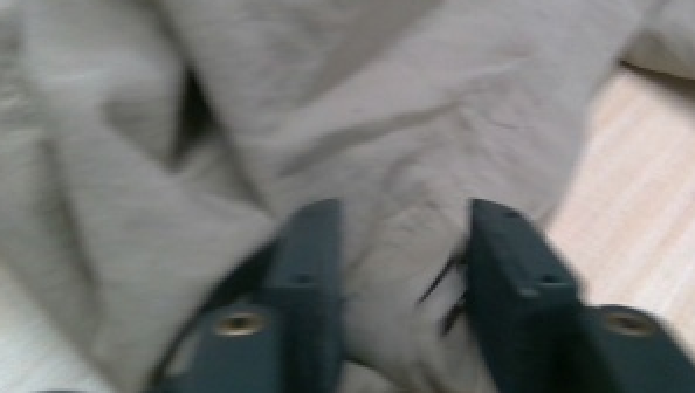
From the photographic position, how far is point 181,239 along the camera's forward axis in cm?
8.7

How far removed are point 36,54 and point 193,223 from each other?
3.9cm

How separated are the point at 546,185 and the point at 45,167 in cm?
11.5

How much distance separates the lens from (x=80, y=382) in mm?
79

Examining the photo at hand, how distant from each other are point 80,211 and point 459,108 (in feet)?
0.313

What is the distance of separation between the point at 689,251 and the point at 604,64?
7.7cm

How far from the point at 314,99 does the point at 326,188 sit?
0.025 metres

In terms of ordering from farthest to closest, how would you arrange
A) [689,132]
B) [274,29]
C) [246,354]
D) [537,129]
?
[689,132] → [537,129] → [274,29] → [246,354]

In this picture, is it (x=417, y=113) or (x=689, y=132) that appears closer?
(x=417, y=113)

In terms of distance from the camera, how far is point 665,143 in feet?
0.580

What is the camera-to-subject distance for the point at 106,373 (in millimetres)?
80

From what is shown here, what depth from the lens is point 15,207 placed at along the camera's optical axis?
0.085 meters

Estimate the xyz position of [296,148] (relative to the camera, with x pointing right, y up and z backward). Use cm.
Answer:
(-1.0, 1.0, -10.2)

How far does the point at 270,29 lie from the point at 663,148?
0.474 ft

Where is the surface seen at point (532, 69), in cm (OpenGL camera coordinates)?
(6.2, 4.2, -16.9)

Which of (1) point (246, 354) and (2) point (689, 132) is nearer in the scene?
(1) point (246, 354)

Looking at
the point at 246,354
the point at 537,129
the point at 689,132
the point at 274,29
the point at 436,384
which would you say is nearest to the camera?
the point at 246,354

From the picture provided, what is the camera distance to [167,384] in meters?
0.064

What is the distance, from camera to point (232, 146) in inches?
3.98

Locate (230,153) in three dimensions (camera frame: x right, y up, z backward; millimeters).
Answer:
(-23, 9, -102)

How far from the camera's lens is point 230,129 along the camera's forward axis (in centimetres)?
10.0

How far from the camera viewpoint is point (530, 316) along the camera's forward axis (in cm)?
7.0

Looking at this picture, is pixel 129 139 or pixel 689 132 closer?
pixel 129 139
